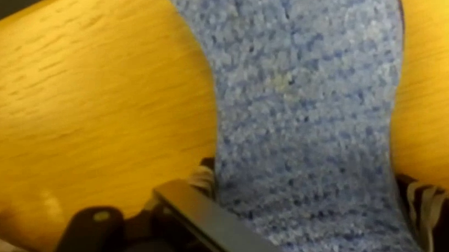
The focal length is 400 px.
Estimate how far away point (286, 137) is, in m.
0.138
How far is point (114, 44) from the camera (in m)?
0.161
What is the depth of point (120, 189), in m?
0.172
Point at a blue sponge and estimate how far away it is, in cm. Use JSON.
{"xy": [306, 62], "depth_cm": 13.1}
